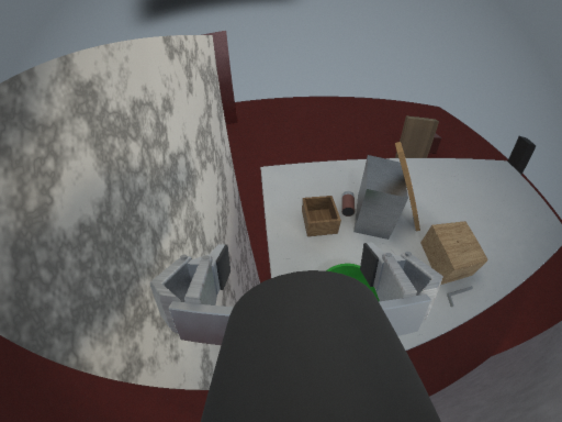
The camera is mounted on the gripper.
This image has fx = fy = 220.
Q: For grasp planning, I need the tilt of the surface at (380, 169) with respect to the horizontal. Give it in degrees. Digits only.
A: 0
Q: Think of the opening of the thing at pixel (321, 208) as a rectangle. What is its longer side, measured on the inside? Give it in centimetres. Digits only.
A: 7.1
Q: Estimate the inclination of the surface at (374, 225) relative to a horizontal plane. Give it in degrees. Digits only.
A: 90
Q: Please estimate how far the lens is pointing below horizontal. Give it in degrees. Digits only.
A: 45
